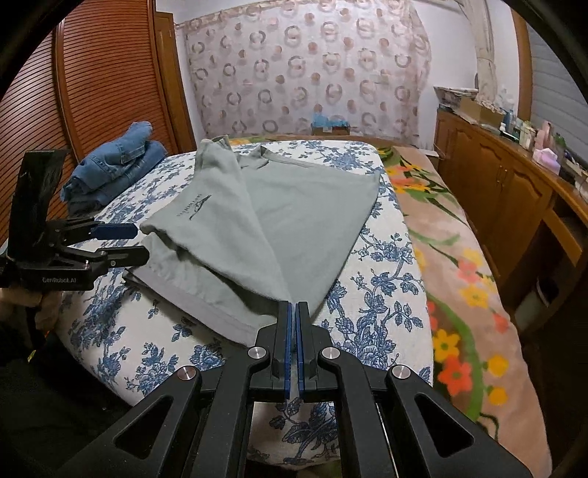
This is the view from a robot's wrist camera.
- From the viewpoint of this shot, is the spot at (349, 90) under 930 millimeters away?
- Nope.
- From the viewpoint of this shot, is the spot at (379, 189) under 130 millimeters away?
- Nope.
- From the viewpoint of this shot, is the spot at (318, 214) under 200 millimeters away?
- Nope.
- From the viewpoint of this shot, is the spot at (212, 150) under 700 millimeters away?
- Yep.
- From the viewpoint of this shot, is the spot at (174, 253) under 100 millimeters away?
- Nope.
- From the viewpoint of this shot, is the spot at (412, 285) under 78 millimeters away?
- Nope.
